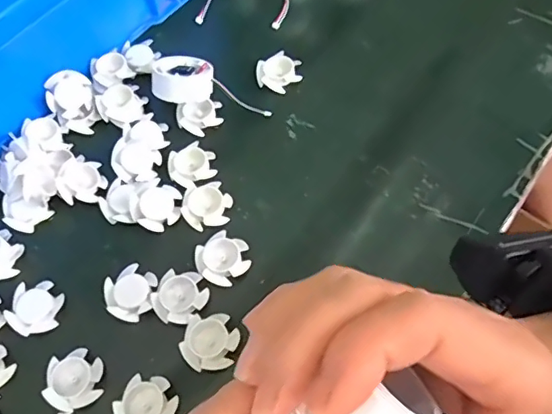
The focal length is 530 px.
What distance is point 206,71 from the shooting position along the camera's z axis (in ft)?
1.541

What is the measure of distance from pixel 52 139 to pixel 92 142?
0.035 meters

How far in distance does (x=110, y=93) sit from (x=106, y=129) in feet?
0.109

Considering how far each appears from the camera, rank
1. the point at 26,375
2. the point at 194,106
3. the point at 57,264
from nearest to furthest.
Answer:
the point at 26,375, the point at 57,264, the point at 194,106

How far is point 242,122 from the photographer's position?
0.470 metres

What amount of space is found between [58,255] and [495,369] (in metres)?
0.358

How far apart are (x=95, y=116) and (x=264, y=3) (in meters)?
0.231

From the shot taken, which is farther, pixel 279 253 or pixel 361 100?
pixel 361 100

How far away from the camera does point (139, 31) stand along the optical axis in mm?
522

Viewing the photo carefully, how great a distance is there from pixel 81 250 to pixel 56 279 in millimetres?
29

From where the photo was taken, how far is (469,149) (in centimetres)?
45.1

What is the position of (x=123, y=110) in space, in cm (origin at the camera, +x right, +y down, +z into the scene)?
(-13.8, -8.7, 46.8)

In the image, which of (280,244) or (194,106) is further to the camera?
(194,106)

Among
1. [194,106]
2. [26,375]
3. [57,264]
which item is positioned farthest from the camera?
[194,106]

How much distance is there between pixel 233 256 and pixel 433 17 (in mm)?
308

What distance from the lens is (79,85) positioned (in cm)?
46.7

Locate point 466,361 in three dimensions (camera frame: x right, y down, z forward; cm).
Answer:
(5.3, 4.3, 15.0)

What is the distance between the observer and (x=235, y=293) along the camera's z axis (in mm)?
394

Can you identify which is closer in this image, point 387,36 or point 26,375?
point 26,375

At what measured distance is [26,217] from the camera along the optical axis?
0.426m

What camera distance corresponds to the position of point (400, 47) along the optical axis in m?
0.502

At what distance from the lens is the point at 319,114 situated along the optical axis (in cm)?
47.2

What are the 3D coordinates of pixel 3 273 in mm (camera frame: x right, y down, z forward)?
(-216, 53, 405)
